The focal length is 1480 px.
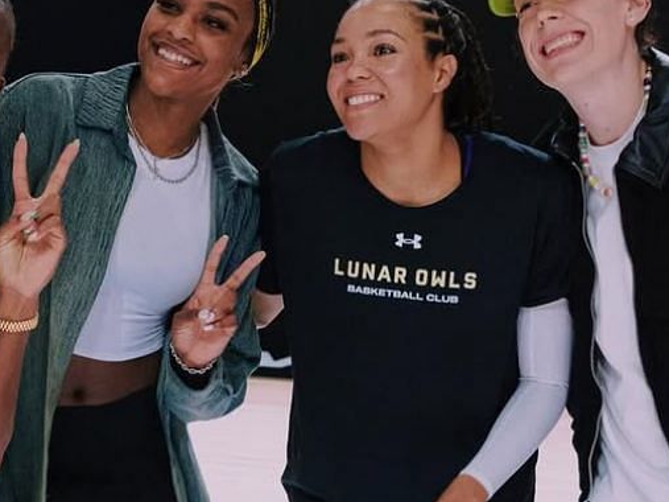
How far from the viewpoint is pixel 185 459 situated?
101 inches

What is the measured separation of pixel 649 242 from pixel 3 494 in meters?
1.11

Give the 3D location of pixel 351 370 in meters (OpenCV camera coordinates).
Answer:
(0.03, 0.19, 2.32)

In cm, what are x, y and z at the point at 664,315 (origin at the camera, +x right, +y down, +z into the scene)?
(46, 9, 211)

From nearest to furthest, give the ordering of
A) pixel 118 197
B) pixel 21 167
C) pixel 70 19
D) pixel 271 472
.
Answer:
pixel 21 167, pixel 118 197, pixel 271 472, pixel 70 19

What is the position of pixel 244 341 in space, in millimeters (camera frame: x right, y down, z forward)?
(-160, 161, 2636)

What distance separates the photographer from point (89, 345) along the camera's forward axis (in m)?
2.48

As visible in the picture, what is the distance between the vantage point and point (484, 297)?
2.29m

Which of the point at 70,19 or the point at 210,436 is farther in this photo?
the point at 70,19

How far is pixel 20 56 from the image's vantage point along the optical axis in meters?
9.75

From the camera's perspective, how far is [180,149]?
101 inches

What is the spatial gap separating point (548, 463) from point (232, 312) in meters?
4.21

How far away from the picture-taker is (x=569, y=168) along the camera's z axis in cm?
233

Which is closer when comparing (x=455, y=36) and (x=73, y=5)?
(x=455, y=36)

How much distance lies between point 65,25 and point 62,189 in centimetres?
741

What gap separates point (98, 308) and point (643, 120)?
3.09ft

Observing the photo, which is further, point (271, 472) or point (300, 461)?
point (271, 472)

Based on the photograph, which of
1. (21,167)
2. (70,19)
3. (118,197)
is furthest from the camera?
(70,19)

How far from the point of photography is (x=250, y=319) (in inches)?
104

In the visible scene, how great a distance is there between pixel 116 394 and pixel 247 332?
28cm

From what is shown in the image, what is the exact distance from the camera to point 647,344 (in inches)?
83.4

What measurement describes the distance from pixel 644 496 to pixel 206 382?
2.42 feet

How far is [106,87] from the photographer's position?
100 inches
